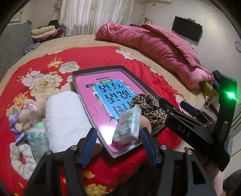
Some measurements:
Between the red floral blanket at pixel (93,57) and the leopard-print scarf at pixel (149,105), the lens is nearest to the leopard-print scarf.
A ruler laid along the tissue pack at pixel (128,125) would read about 8.2cm.
